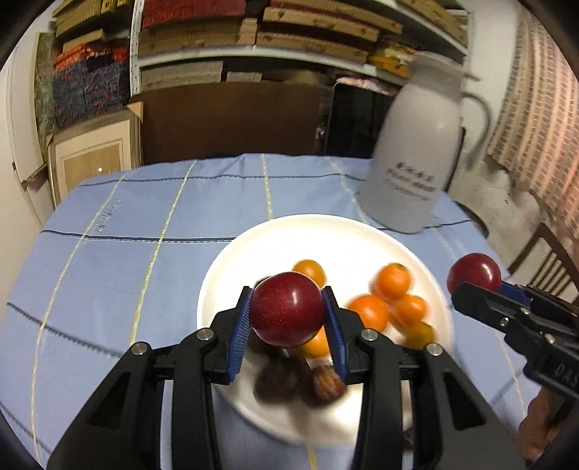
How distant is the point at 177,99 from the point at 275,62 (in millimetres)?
487

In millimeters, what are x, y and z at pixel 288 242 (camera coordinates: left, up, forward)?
(-3, -5, 272)

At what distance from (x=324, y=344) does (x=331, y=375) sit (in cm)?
2.7

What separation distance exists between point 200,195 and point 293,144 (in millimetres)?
789

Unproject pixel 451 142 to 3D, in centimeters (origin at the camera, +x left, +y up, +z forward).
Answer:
(-25.3, 14.6, 24.8)

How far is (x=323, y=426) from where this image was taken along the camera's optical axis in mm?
126

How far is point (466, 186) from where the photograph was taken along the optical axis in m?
1.154

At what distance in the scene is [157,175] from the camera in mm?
395

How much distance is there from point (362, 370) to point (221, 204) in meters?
0.325

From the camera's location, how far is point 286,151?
1036 mm

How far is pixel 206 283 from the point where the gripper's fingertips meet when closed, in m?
0.097

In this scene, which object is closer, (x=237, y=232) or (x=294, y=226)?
(x=294, y=226)

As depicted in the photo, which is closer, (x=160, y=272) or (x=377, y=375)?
(x=377, y=375)

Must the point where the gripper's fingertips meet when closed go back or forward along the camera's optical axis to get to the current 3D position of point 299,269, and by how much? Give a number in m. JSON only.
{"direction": "forward", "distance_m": 0.085}

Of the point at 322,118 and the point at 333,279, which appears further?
the point at 322,118

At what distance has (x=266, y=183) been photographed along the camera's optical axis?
15.90 inches

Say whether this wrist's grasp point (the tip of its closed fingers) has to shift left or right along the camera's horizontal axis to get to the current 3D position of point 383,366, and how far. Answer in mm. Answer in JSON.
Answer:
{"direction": "right", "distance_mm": 33}

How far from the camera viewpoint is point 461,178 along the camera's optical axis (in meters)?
1.188

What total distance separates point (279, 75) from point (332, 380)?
1144mm

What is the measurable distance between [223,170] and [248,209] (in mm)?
140

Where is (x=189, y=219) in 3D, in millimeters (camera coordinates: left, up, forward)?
(145, 28, 312)

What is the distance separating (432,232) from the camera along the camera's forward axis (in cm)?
36.2

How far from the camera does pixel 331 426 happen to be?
0.127 m

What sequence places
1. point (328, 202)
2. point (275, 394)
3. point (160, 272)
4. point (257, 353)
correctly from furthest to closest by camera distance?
point (328, 202) > point (160, 272) > point (257, 353) > point (275, 394)

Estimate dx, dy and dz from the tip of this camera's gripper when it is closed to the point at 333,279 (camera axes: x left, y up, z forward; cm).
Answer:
(-5.6, -1.3, 12.4)

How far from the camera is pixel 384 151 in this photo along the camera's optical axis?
0.307 m

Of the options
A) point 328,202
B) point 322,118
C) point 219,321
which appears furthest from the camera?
point 322,118
